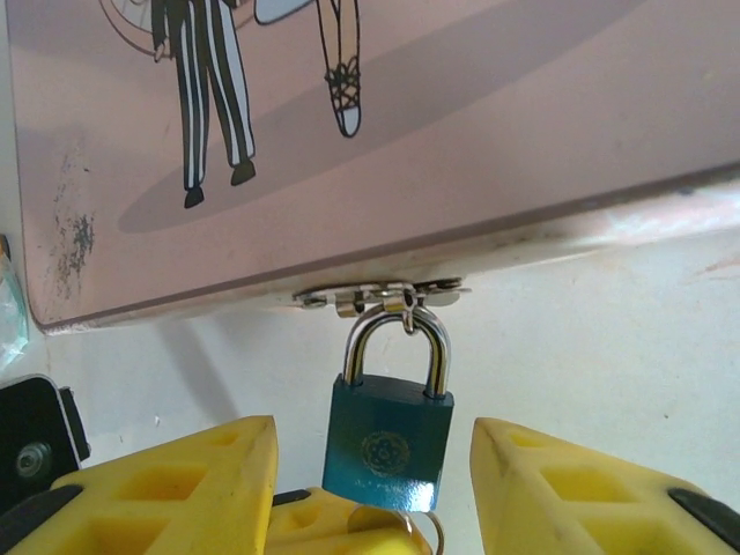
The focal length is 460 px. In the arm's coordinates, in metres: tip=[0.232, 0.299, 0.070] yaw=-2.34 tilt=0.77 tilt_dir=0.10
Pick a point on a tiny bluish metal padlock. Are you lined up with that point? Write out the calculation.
Tiny bluish metal padlock: pixel (389, 422)
Spot straight below the gripper: (374, 439)
Error right in the picture ≈ 0.006 m
Error up in the picture ≈ 0.006 m
Picture right, in the arm's axes = (cos(yaw), sin(yaw)) = (cos(-2.34), sin(-2.34)) = (-0.696, -0.718)
Picture up, in the arm's axes = (-sin(yaw), cos(yaw)) = (0.718, -0.696)
Move = error right · picture right + error up · picture up = 0.006 · (-0.696, -0.718) + 0.006 · (0.718, -0.696) = (0.000, -0.008) m
Target = tip + move = (0.232, 0.299) + (0.000, -0.008) = (0.232, 0.291) m
Length of the move = √(0.000² + (-0.008)²) = 0.008 m
Lined up (within 0.02 m)? 0.008 < 0.02, so yes
